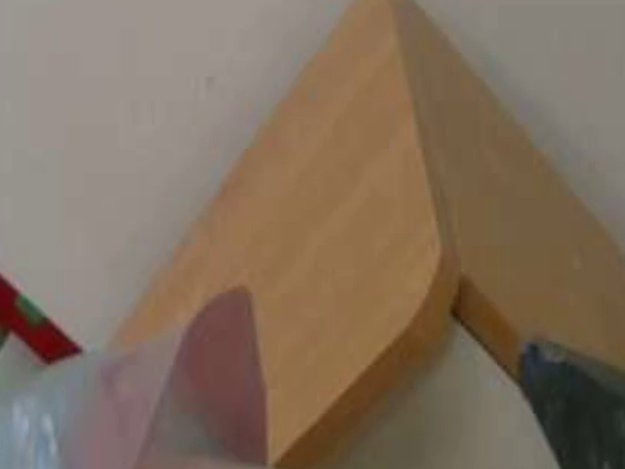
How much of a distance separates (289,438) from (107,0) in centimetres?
39.9

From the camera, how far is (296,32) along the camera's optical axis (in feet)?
2.137

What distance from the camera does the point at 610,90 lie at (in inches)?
27.36

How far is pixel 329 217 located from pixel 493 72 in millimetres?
291

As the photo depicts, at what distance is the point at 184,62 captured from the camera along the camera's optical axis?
654 millimetres

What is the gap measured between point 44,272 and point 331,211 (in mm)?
405

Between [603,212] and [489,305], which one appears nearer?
[489,305]

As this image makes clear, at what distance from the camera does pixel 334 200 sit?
0.450 meters

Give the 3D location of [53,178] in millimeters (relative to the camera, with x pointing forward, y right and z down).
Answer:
(688, -253, -43)

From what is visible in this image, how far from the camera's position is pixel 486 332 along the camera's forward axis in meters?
0.325

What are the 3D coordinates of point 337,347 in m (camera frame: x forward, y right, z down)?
(0.357, 0.010, 0.041)

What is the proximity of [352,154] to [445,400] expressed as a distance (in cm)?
15.4

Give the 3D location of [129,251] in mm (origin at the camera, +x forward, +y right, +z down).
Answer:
(722, -185, 13)

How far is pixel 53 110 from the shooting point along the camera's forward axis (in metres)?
0.663

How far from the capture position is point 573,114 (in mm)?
698

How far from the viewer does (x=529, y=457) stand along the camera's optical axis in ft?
1.189

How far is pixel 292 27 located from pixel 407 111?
0.823 feet

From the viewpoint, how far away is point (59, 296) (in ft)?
2.426

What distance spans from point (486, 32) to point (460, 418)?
14.84 inches
